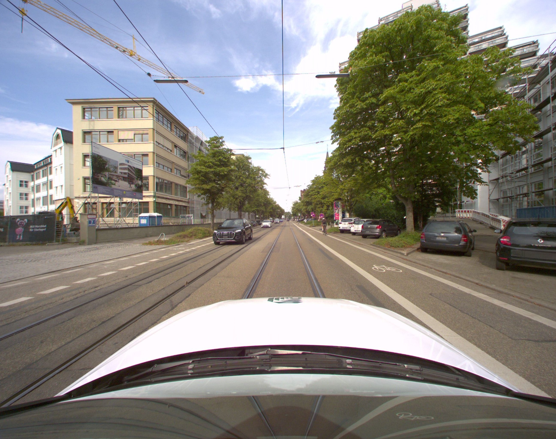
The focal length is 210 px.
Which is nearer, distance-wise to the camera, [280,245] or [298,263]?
[298,263]

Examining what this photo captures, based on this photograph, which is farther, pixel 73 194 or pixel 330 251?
pixel 73 194

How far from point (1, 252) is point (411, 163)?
2266 cm

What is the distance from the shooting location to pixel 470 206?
25.2 meters

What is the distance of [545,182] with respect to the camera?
1546 centimetres

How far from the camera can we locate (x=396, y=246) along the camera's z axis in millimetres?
10230

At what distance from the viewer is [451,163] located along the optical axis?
15.4 m

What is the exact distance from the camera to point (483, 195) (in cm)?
2244

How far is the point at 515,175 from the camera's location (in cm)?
2131

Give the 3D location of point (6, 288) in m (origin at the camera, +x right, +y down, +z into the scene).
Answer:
(-6.70, 1.68, 5.06)

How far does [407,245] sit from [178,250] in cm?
1202

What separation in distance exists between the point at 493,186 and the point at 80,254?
34.9 meters

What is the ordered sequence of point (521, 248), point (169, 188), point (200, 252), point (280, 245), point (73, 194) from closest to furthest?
point (521, 248) < point (200, 252) < point (280, 245) < point (73, 194) < point (169, 188)

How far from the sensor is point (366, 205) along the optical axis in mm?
31932

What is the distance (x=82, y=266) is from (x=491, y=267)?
1411 cm

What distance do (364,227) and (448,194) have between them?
8289 millimetres

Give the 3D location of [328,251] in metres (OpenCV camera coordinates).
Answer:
(2.22, 1.54, 9.79)

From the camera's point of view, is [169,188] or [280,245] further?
[169,188]

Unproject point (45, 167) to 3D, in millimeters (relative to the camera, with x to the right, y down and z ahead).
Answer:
(-66663, -14187, 58556)

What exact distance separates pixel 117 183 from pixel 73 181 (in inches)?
1095

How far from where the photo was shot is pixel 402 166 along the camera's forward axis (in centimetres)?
1298

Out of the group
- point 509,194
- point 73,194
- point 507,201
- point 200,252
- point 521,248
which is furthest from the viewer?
point 73,194

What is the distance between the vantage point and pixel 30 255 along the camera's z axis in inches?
384
